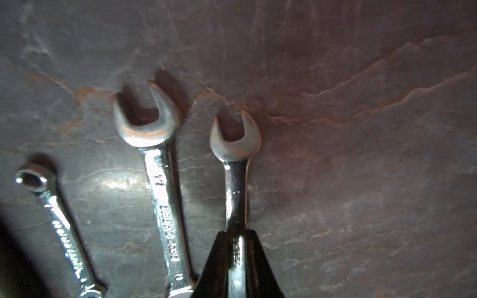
From the tips of the fingers, how far is it to the small steel open-end wrench at pixel (236, 180)? I need it in inches. Digits only.
1.4
